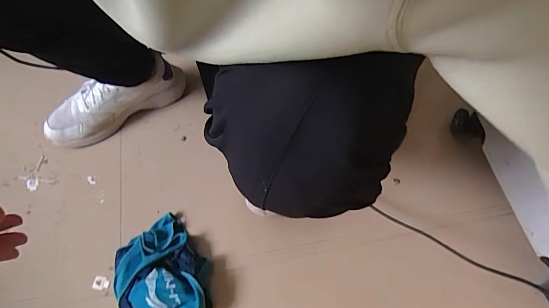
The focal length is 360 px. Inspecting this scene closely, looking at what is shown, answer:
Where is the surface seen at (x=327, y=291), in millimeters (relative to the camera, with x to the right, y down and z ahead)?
(90, 236, 613)

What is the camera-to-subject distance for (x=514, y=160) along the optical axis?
1.825 ft

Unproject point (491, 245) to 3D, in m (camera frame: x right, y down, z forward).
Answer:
(0.353, 0.150, 0.586)

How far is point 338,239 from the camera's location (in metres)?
0.619

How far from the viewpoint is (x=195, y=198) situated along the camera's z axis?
643 millimetres

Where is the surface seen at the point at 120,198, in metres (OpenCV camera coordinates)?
(-0.274, 0.080, 0.632)

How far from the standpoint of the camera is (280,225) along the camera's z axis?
0.610 metres

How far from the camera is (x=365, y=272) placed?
0.615 metres

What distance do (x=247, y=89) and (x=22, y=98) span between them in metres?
0.713

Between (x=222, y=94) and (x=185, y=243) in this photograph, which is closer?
(x=222, y=94)

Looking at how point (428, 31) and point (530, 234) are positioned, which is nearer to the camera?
point (428, 31)

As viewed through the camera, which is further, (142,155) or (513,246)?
(142,155)

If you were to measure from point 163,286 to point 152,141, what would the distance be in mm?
294

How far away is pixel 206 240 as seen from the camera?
59.8 cm

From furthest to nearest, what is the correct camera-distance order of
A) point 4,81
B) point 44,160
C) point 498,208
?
point 4,81 > point 44,160 > point 498,208

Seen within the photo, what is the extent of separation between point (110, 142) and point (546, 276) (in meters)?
0.761

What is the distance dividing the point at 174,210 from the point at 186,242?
8.0 cm

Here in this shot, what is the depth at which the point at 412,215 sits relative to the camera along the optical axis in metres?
0.633

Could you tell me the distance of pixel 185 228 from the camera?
60.7 cm

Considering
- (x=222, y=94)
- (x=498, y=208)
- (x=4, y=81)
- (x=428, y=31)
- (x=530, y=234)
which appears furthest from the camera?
(x=4, y=81)

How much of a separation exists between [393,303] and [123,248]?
17.99 inches

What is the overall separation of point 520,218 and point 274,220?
15.07 inches

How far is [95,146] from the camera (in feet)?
2.258
